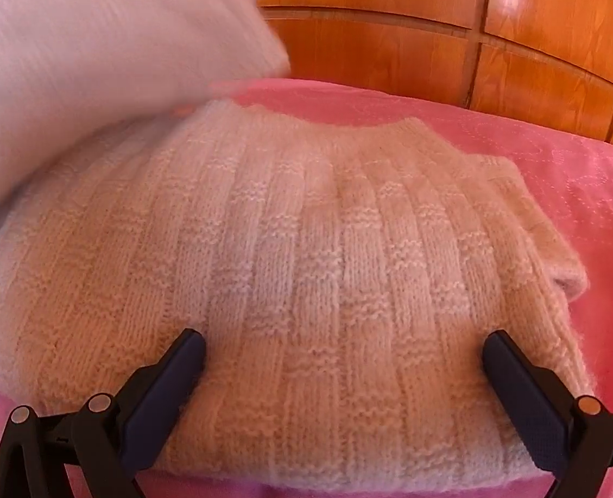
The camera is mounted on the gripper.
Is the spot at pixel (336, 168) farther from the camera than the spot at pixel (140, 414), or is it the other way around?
the spot at pixel (336, 168)

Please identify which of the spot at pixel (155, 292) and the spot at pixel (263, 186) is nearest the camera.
the spot at pixel (155, 292)

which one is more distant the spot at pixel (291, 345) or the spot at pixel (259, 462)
the spot at pixel (291, 345)

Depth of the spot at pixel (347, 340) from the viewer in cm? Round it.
about 10 cm

